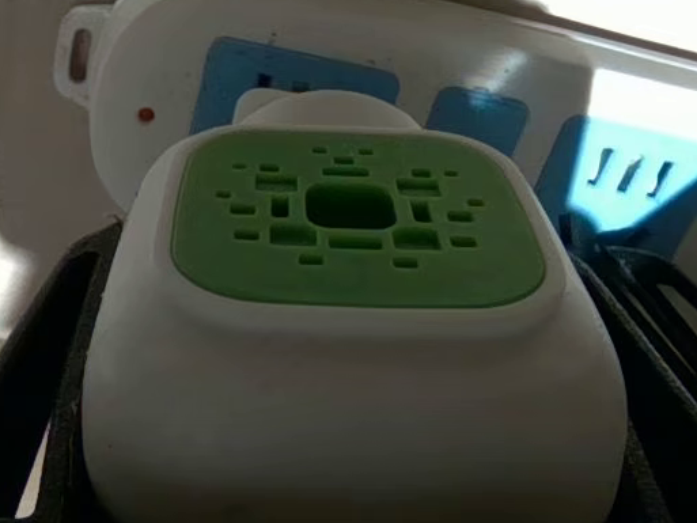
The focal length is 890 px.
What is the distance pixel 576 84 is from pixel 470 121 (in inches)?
0.79

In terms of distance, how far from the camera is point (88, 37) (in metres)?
0.175

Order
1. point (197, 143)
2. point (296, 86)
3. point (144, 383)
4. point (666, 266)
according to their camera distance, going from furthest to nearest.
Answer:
point (666, 266) → point (296, 86) → point (197, 143) → point (144, 383)

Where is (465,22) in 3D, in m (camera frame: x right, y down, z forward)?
(0.021, -0.044, 0.167)

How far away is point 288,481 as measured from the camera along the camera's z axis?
7.6cm

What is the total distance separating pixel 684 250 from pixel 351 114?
0.096 metres

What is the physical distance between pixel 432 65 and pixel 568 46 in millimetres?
27

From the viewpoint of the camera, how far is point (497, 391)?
0.078 meters

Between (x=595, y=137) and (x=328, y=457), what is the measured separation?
115 millimetres

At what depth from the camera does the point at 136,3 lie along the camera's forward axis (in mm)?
155

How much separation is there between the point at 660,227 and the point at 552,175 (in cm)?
2.7

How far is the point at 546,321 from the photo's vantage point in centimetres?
8.2

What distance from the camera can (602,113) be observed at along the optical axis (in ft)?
0.559

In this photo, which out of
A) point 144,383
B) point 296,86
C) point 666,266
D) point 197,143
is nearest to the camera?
point 144,383

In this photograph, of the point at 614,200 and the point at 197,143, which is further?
the point at 614,200

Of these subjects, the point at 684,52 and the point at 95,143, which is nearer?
the point at 95,143

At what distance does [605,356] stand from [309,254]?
0.029m

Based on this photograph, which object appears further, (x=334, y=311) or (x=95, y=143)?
(x=95, y=143)

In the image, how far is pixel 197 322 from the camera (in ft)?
0.252

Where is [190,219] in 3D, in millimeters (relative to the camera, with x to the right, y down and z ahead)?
(-16, -4, 86)

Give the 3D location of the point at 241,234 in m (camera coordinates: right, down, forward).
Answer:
(-0.011, -0.003, 0.086)

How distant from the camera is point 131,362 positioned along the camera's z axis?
78 millimetres

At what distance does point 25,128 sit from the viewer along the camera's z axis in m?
0.186
